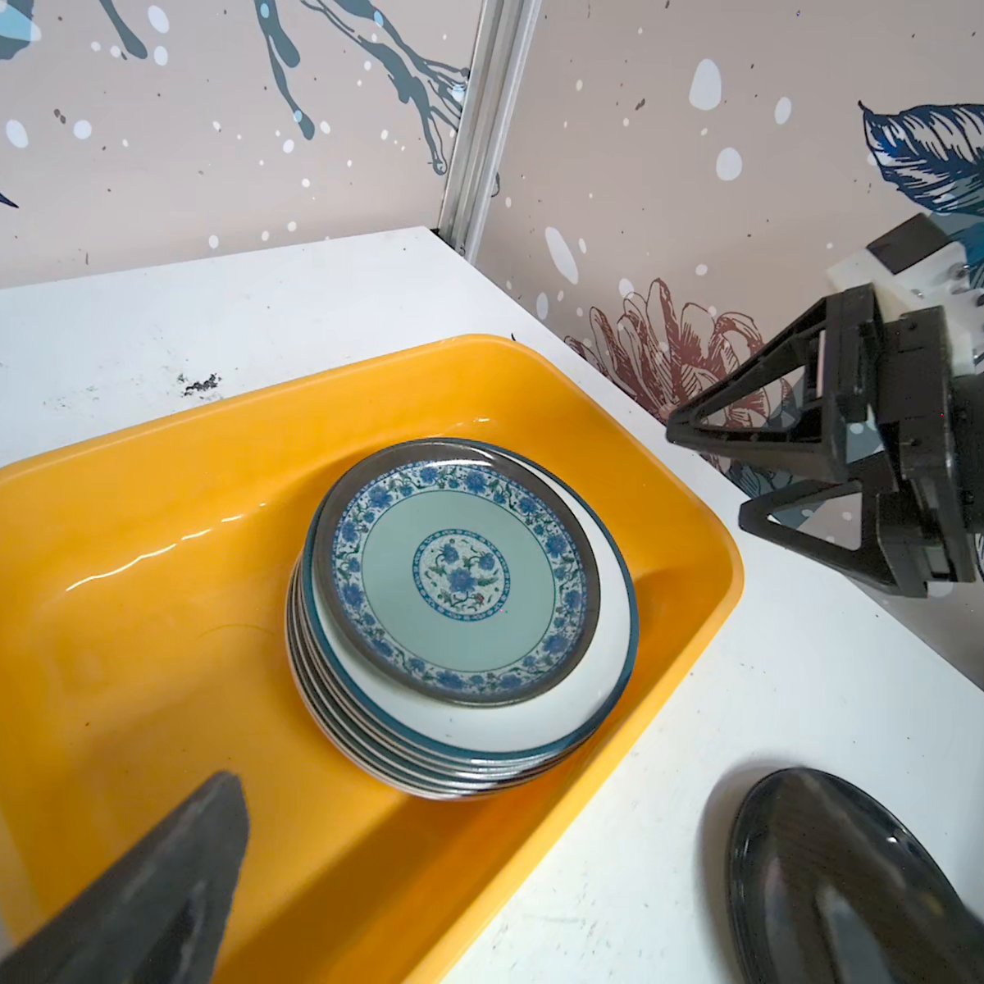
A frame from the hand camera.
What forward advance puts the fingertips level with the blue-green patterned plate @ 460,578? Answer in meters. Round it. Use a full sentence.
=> The blue-green patterned plate @ 460,578 lies ahead of the gripper tips, along the gripper axis, by 0.18 meters.
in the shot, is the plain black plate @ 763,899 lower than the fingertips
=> Yes.
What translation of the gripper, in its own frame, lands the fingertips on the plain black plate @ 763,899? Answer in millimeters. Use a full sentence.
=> Shift 127 millimeters to the right, 210 millimeters down and 95 millimeters forward.
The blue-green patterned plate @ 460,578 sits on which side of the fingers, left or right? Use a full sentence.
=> Relative to my fingers, the blue-green patterned plate @ 460,578 is on my left.
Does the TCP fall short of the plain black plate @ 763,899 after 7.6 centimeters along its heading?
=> yes
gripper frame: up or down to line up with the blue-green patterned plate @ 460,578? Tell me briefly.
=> Go down.
